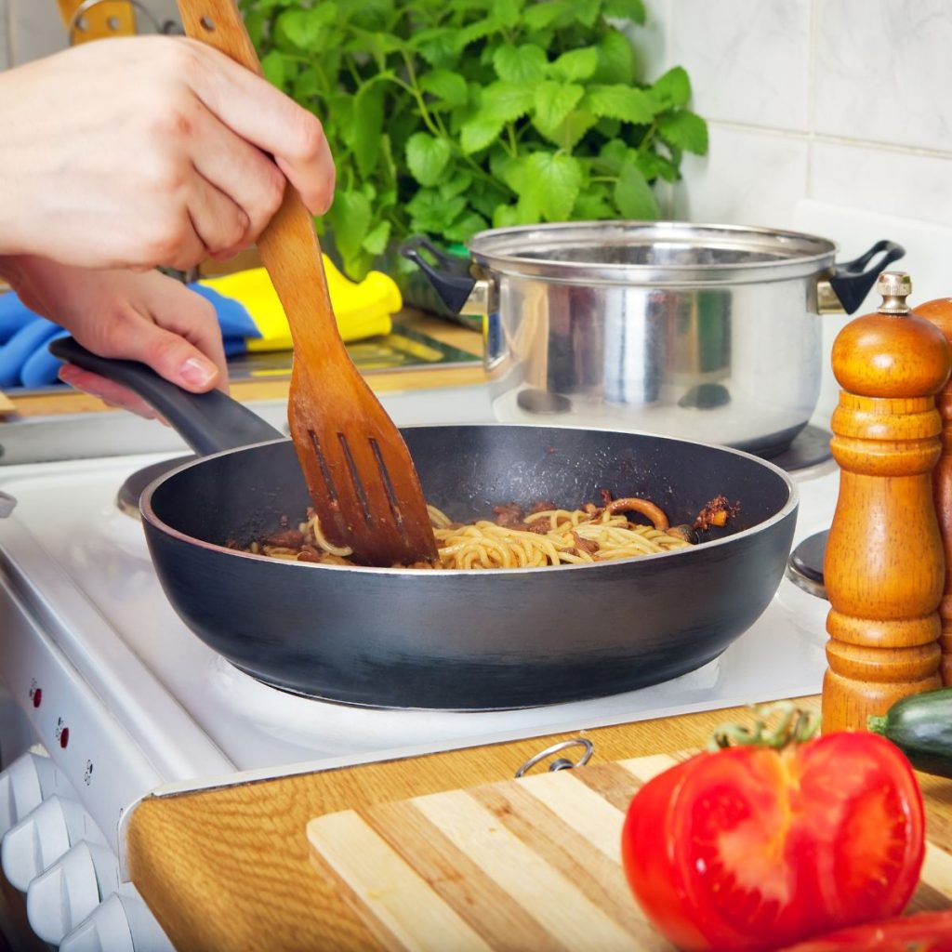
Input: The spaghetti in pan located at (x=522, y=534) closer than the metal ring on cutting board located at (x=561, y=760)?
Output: Nope
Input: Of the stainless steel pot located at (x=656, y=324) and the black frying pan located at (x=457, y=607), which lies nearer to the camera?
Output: The black frying pan
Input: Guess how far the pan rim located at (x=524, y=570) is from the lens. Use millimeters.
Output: 835 millimetres
